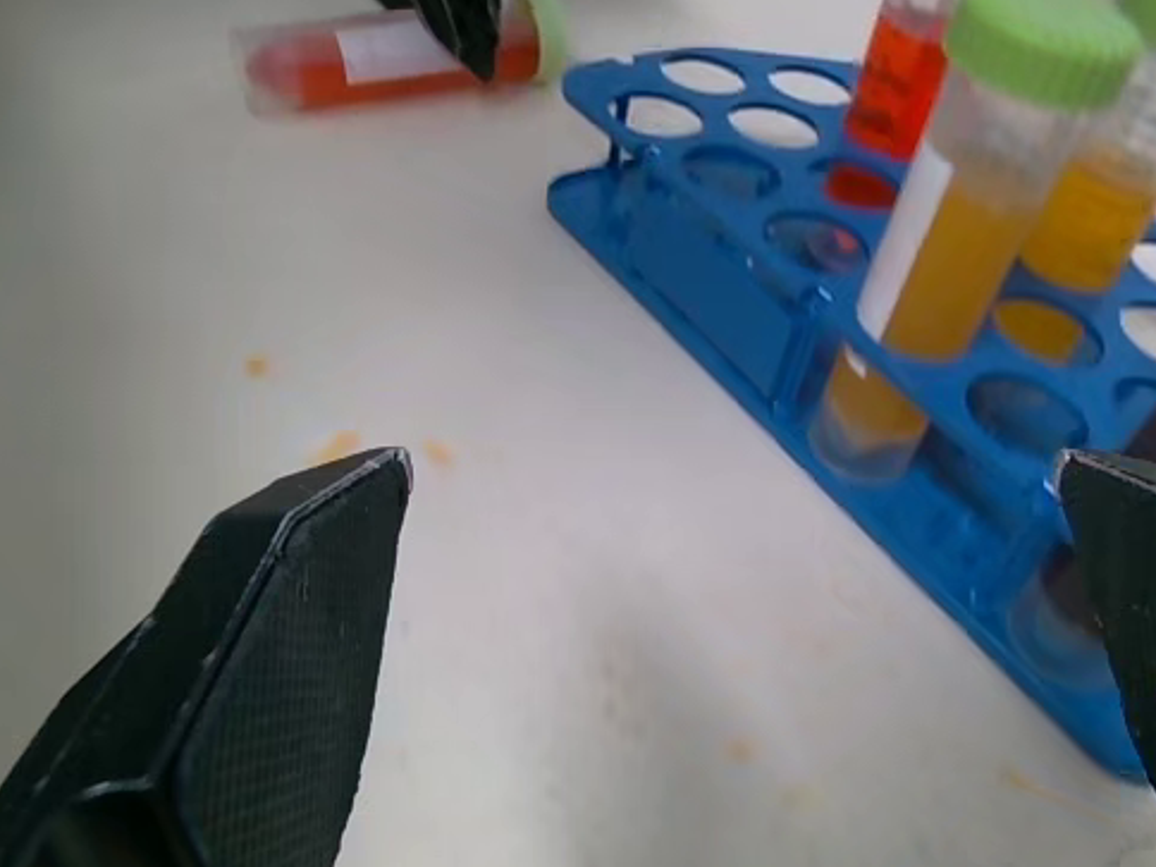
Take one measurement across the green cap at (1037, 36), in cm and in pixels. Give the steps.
True span: about 3.4 cm
Endpoints: (962, 2), (1127, 78)
Span in the image = sqrt((1127 - 962)^2 + (78 - 2)^2) = 182 px
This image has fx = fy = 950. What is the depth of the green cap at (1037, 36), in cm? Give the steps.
Distance = focal length * true span / span in the image = 950 * 3.4 / 182 = 17.7 cm
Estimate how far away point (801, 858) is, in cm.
18.0
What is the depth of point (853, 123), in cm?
29.3
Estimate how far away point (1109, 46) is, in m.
0.173
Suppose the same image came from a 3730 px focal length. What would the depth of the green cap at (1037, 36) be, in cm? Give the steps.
Distance = focal length * true span / span in the image = 3730 * 3.4 / 182 = 69.7 cm
